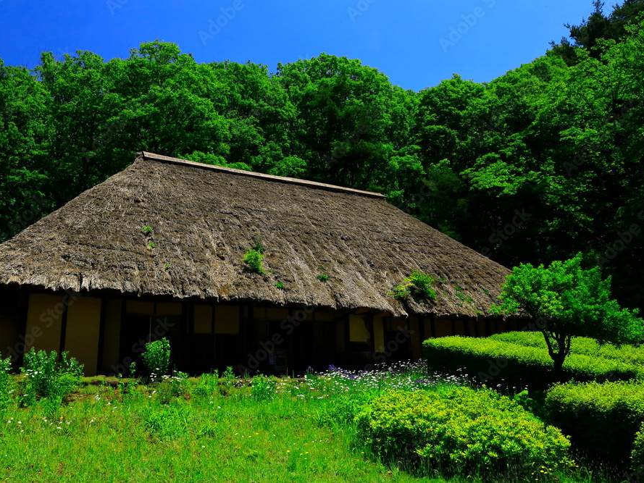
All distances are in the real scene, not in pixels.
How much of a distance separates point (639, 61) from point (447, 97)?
12.9 m

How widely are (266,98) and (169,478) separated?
28.3m

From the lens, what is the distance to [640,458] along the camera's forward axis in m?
6.19

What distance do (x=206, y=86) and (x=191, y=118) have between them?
3376 mm

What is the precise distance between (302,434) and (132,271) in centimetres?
644

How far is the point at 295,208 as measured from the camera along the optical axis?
18.8 metres

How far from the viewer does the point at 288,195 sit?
1976cm

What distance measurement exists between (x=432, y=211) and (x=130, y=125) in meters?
16.0

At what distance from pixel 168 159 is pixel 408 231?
9.41m

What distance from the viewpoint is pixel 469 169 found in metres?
26.6

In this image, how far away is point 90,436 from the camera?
7.05 metres

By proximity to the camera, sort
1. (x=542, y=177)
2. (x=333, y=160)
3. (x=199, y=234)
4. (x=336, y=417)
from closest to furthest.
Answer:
(x=336, y=417), (x=199, y=234), (x=542, y=177), (x=333, y=160)

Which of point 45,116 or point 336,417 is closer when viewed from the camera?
point 336,417

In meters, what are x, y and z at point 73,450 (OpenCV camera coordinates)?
(-3.15, 2.65, 6.52)

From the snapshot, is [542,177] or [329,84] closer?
[542,177]

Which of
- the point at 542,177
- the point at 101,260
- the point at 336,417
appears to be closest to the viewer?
the point at 336,417

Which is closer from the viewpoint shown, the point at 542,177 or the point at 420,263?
the point at 420,263

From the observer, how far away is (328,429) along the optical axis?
27.0ft

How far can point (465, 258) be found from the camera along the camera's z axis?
19.5m

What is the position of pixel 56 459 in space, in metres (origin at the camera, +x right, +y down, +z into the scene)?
(-3.23, 2.65, 6.25)

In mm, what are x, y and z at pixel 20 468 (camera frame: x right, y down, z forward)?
(-3497, 2639, 5965)

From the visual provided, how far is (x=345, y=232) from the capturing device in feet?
59.7

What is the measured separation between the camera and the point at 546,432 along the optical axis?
7.03 m
